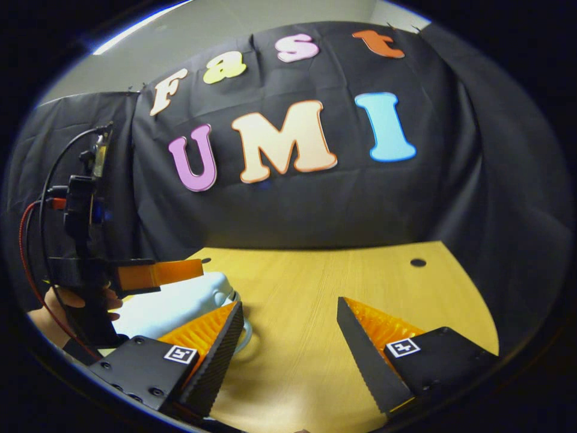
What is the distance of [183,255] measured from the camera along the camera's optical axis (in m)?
0.956

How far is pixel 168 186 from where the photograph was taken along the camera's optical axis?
84.1 centimetres

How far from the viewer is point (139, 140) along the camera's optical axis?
81.5 cm

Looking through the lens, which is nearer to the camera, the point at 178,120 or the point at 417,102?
the point at 417,102

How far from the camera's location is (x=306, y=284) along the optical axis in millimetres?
555

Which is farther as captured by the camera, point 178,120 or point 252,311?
point 178,120

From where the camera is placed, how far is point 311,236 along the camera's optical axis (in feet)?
2.498

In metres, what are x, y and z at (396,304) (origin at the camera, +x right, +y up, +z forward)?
(0.278, -0.253, 0.389)

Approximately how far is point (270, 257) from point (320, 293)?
30.5cm

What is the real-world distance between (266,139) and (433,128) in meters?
0.685

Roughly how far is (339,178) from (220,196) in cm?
49.6

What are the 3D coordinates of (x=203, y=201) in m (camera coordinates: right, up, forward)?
(-0.387, 0.078, 0.819)

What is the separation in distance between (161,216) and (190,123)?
1.916 ft

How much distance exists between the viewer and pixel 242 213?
795 millimetres

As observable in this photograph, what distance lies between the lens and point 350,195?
0.685m

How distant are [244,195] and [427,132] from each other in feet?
2.654

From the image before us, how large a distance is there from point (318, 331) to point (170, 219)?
93.1cm

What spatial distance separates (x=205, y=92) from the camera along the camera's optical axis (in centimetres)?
69.9

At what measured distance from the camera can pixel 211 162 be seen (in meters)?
0.744

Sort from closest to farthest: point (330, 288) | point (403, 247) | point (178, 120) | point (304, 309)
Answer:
point (304, 309) → point (330, 288) → point (403, 247) → point (178, 120)

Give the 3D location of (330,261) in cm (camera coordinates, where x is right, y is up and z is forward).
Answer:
(15.3, -18.4, 66.4)

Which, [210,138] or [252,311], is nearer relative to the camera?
[252,311]

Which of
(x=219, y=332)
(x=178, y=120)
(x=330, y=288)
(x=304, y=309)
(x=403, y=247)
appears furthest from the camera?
(x=178, y=120)
